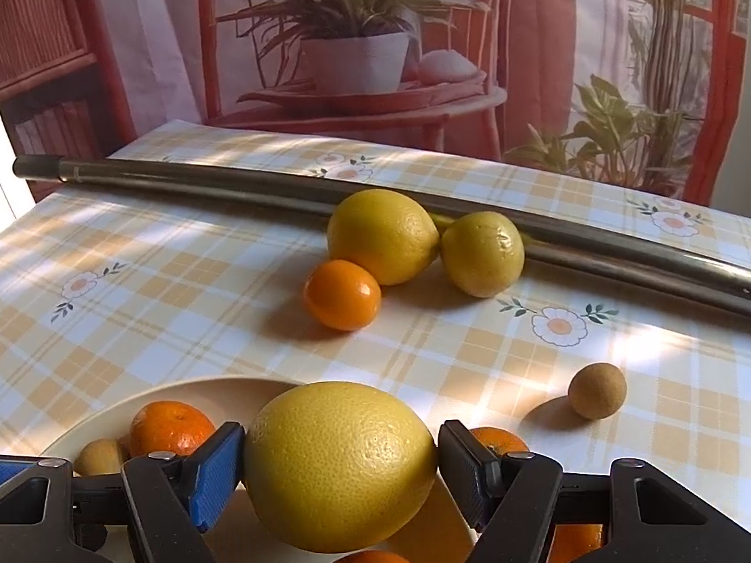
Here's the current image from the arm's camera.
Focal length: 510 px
**Which object has the smaller footprint in reality, the brown fruit at [596, 391] or the tan fruit at [483, 257]?**
the brown fruit

**With the tan fruit at [483, 257] as the goal, is the required motion of the large yellow citrus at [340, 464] to the left or to the right in the image?**
right

**Which horizontal direction does the metal tube take toward the large yellow citrus in this image, right or left?**
left

**Given that the tan fruit at [483, 257] won't move, must the brown fruit at [596, 391] go left or right to reach it?**
left

**quick one: in the image, would the tan fruit at [483, 257] go down or up to get to the large yellow citrus?**
down

**I need to know whether the large yellow citrus is narrow enough for fingers that open to 1 inch. Is it? Answer yes or no.**
no

